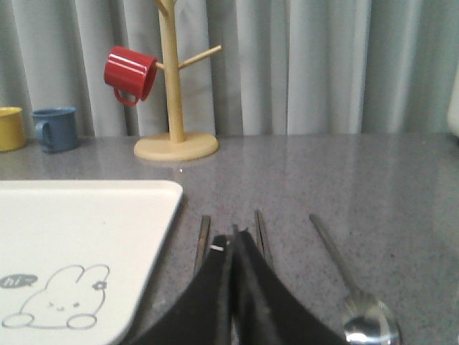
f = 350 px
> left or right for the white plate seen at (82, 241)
Left.
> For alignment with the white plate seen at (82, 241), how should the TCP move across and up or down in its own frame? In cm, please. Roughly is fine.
15 cm left, then 12 cm down.
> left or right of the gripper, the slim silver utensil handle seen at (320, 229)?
Right.
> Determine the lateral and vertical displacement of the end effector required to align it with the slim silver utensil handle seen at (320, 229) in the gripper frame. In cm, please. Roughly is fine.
9 cm right, then 11 cm down.
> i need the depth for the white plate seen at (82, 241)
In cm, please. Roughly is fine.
Approximately 35 cm.
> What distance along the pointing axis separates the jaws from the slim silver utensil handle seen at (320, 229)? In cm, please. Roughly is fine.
Approximately 21 cm.
